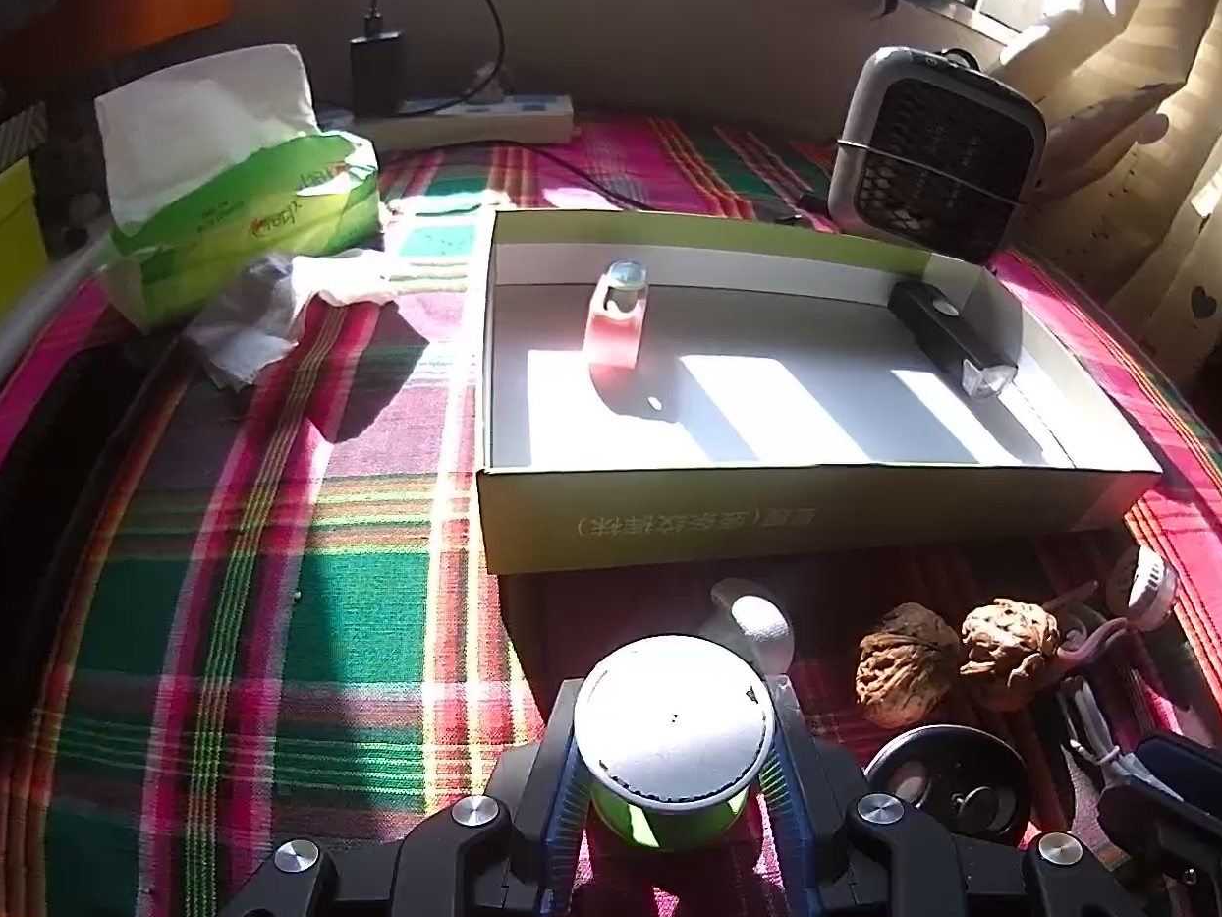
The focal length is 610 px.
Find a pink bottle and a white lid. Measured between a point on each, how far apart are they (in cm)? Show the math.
Pink bottle: at (618, 334), depth ≈ 19.1 cm
White lid: at (672, 737), depth ≈ 9.9 cm
Offset in the image plane ≈ 10.2 cm
Depth offset = 19.1 − 9.9 = 9.2 cm
Total distance = √(offset in the image plane² + depth offset²) = √(10.2² + 9.2²) = 13.7 cm
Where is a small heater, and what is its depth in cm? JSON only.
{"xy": [935, 157], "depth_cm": 27.0}
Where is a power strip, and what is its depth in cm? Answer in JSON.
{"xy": [478, 123], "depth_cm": 34.4}
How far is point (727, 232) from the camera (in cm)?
23.0
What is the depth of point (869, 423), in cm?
21.1
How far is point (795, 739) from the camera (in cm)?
9.5
